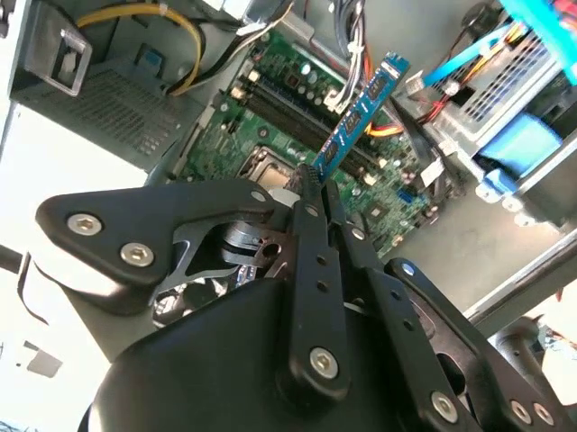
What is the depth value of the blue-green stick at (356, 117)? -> About 15.4cm.
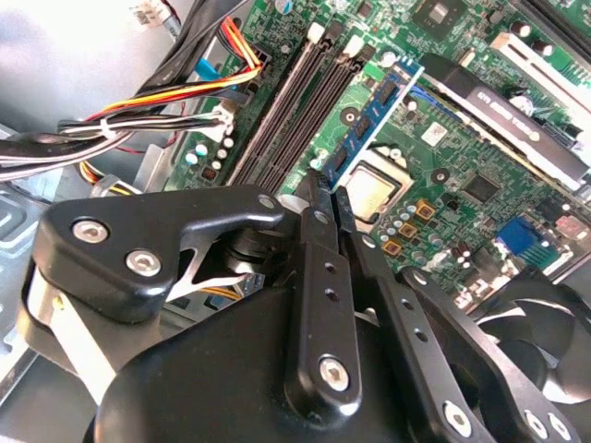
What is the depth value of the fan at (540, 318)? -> About 20.7cm.
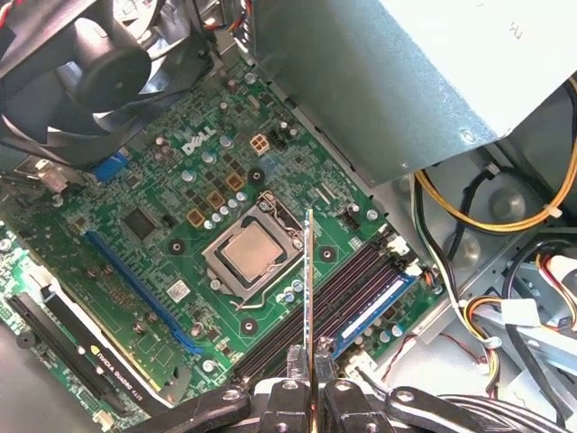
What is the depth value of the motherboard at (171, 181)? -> About 25.1cm.
